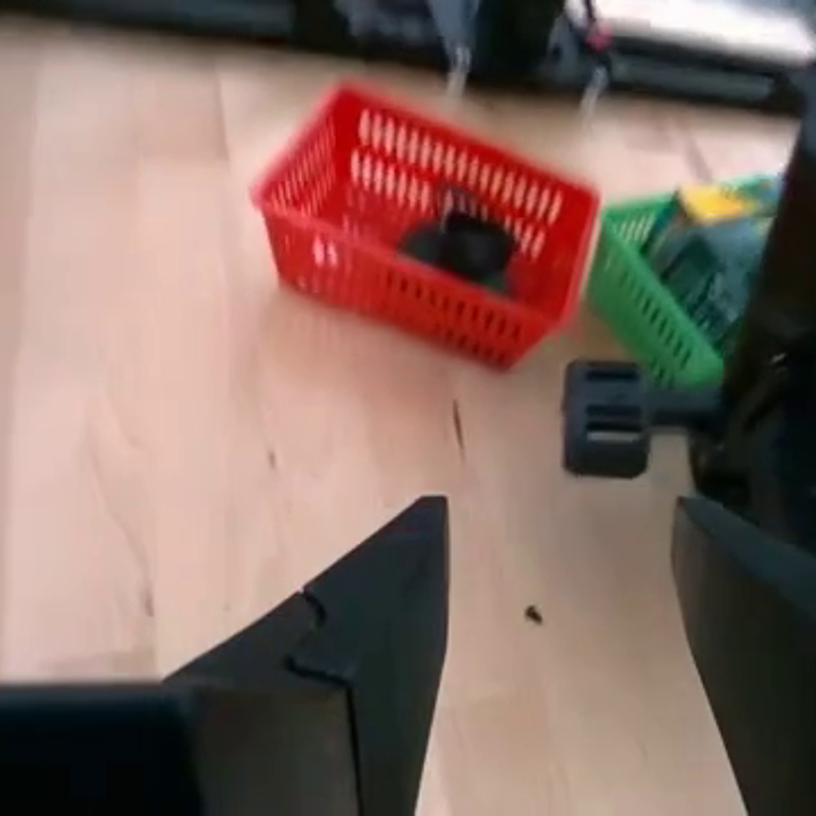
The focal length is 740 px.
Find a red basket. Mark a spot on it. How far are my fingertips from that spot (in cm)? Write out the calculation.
Where the fingertips would meet: pixel (573, 529), depth: about 10.9 cm
Red basket: pixel (357, 182), depth: about 41.0 cm
Ahead = object depth - fingertip depth = 41.0 - 10.9 = 30.1 cm
Right of the fingertips: about -9.1 cm
Down from the fingertips: about -14.2 cm
Total distance = sqrt(ahead^2 + right^2 + down^2) = sqrt(30.1^2 + (-9.1)^2 + (-14.2)^2) = 34.5 cm
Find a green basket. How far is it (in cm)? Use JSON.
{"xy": [629, 295], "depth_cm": 40.6}
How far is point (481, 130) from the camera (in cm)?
50.0
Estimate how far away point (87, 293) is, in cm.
33.6
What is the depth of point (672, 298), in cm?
38.9
